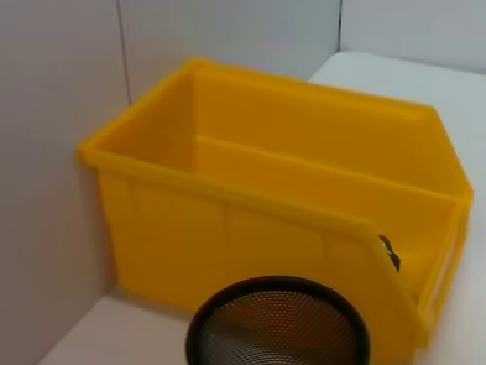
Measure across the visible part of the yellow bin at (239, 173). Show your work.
True size ~ 25.2 cm
Edges: (83, 143), (461, 252)
Apparent size = sqrt((461 - 83)**2 + (252 - 143)**2) = 393 px
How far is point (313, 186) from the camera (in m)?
0.55
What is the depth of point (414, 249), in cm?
53.3
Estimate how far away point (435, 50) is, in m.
0.83
